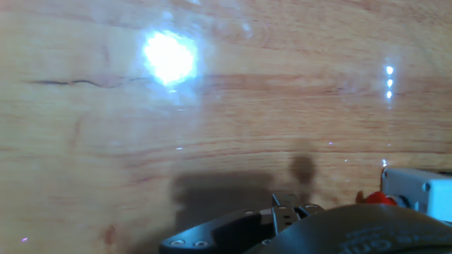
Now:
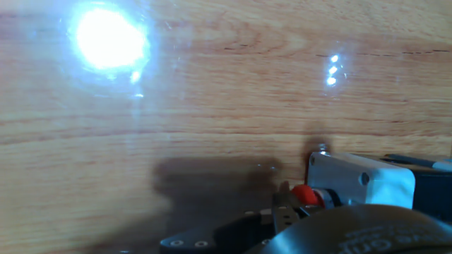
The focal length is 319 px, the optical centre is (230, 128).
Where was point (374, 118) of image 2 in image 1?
[435, 140]
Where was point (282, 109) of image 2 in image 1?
[367, 134]
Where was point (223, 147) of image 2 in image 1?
[324, 161]
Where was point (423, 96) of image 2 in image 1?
out of view
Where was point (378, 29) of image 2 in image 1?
[438, 73]
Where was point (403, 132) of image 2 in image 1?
out of view
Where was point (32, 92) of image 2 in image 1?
[204, 125]
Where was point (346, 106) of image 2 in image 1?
[414, 131]
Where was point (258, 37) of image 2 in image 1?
[350, 82]
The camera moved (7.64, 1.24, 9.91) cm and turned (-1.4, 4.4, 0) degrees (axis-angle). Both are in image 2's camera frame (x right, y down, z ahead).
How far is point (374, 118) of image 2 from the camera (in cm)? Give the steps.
Match in image 1: (435, 140)
Lens distortion: small
Without the rotation = (435, 140) rotated by (1.4, -4.4, 0) degrees = (402, 132)
Disparity in x = 402 - 374 = 28 px
Pixels from centre = 402 - 230 = 172 px
Depth = (focal length * move right - pixels from centre * move ahead) / disparity = (319 * 7.64 - 172 * 9.91) / 28 = (2437.16 - 1704.52) / 28 = 732.64 / 28 = 26.2 cm
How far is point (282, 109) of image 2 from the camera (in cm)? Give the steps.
Match in image 1: (367, 134)
Lens distortion: small
Without the rotation = (367, 134) rotated by (1.4, -4.4, 0) degrees = (339, 126)
Disparity in x = 339 - 282 = 57 px
Pixels from centre = 339 - 230 = 109 px
Depth = (focal length * move right - pixels from centre * move ahead) / disparity = (319 * 7.64 - 109 * 9.91) / 57 = (2437.16 - 1080.19) / 57 = 1356.97 / 57 = 23.8 cm
